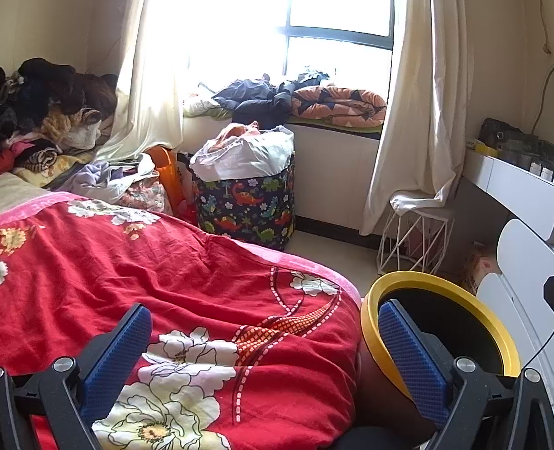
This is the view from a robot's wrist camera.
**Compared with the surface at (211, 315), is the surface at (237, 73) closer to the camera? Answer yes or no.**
no

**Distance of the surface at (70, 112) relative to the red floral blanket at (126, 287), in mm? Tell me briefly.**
About 1550 mm.

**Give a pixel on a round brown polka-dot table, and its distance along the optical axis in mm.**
This photo doesn't show any round brown polka-dot table.

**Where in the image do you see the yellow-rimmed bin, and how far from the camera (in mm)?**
(438, 280), 421 mm

